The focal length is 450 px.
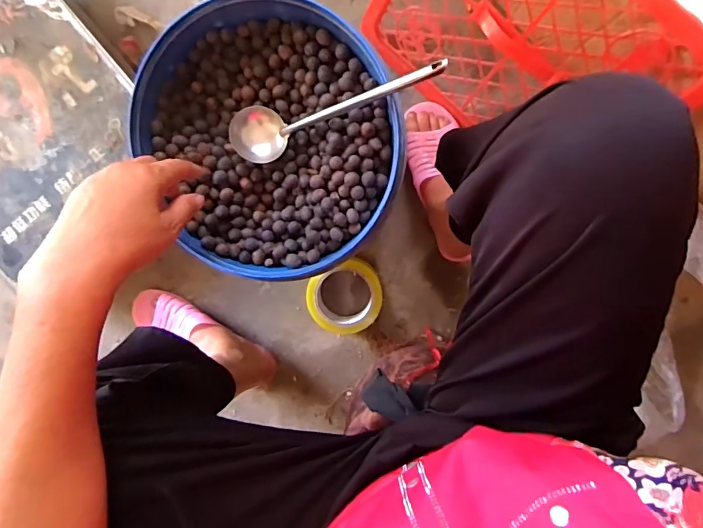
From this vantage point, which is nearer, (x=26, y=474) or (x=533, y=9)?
(x=26, y=474)

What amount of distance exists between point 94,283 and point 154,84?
24.6 cm

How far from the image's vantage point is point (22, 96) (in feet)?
1.91

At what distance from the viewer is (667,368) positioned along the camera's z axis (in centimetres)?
60.4

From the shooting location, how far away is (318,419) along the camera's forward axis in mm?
728

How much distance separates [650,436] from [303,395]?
0.50 meters

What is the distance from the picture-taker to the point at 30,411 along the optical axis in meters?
0.26

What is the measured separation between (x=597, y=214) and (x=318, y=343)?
52.7 cm

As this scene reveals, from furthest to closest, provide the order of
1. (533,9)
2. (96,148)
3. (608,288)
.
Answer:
(96,148)
(533,9)
(608,288)

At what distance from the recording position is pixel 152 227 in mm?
314

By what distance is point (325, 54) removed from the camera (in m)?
0.45

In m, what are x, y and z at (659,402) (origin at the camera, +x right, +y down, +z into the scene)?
(0.416, 0.188, 0.606)

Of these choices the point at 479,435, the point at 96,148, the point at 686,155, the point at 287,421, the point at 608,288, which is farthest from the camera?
the point at 287,421

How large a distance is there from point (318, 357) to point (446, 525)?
0.47m

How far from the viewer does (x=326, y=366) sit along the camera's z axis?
717mm

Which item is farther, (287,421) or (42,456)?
(287,421)

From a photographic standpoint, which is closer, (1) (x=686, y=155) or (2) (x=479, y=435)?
(1) (x=686, y=155)

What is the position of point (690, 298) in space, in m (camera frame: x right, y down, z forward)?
(0.517, 0.052, 0.686)

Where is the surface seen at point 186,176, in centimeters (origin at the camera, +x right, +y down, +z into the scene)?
(-13.1, -6.9, 35.8)

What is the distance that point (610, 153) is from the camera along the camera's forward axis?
231 mm

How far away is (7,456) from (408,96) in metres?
0.60

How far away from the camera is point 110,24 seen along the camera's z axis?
2.155ft

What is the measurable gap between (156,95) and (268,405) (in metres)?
0.49
